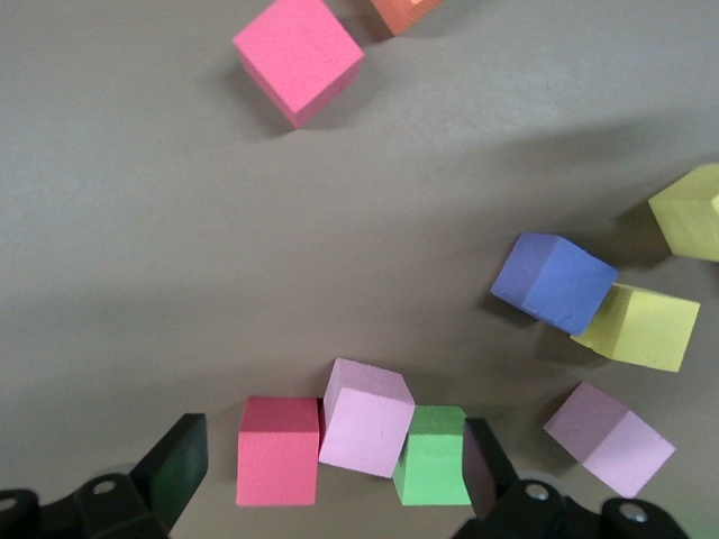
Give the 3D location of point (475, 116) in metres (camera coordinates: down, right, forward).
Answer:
(-0.131, 0.093, 0.358)

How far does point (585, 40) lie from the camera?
1.179 ft

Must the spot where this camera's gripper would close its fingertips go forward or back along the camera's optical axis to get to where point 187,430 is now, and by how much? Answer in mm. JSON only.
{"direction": "back", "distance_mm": 28}

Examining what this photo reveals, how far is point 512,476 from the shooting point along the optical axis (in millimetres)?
116

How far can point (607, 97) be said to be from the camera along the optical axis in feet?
1.21

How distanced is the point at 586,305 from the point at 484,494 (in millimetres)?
255

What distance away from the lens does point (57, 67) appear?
0.32 m

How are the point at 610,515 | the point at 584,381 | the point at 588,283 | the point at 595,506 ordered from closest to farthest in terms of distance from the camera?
the point at 610,515 < the point at 588,283 < the point at 584,381 < the point at 595,506

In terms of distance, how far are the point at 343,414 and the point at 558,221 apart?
0.25 m

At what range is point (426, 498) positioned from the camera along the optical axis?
1.122ft

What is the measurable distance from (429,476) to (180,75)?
1.191 ft

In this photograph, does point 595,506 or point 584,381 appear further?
point 595,506

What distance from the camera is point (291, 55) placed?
27.8cm

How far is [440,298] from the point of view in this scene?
1.251 feet

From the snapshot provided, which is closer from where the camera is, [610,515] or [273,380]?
[610,515]

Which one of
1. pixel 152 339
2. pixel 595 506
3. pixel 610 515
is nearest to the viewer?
pixel 610 515

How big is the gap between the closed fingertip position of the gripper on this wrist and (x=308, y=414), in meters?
0.20

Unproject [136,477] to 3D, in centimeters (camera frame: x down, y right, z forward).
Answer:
(5.4, -6.0, 11.5)

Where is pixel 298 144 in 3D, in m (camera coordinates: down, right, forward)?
(-0.103, -0.051, 0.344)

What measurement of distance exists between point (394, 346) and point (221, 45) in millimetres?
278

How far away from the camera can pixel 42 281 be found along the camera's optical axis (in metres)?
0.34

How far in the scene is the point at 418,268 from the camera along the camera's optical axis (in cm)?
37.4

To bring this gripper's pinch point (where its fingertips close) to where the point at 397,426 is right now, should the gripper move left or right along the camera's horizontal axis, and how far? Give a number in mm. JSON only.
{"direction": "right", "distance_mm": 36}

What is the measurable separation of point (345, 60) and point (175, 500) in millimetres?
262

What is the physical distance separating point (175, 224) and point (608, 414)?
393mm

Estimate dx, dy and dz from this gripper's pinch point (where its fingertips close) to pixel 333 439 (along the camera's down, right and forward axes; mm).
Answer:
(62, -12, 162)

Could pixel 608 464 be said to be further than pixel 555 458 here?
No
